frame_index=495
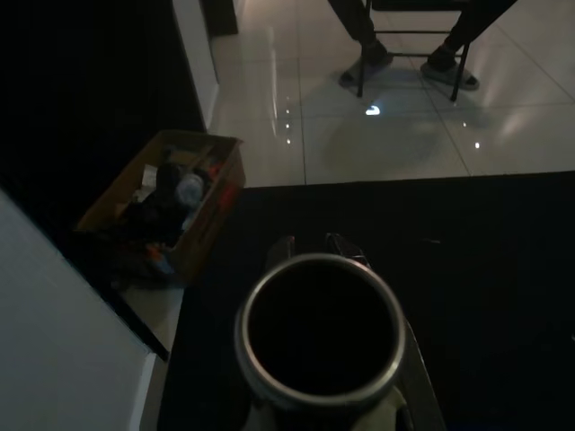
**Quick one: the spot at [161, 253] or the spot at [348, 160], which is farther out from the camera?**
The spot at [348, 160]

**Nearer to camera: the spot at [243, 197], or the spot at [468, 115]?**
The spot at [243, 197]

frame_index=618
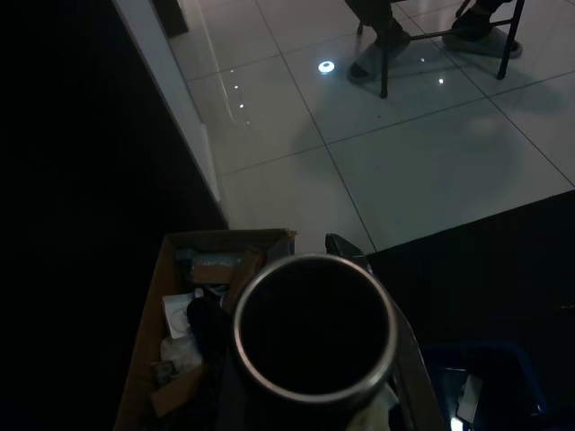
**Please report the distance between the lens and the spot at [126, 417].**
Approx. 44.9 centimetres

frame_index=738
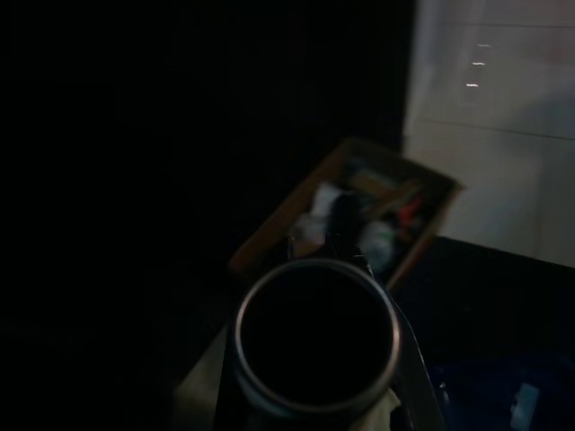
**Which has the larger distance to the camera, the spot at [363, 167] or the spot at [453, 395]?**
The spot at [363, 167]

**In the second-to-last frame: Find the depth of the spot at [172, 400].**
Approx. 45.8 centimetres

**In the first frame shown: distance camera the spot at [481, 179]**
Approx. 92.5 centimetres

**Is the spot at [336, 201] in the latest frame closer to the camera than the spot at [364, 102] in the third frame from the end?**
Yes

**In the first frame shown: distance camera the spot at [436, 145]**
Approx. 102.2 centimetres

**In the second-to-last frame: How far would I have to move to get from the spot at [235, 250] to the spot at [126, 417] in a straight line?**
Approx. 27.3 centimetres

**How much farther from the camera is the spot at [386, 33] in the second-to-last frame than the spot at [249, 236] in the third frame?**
31.4 centimetres

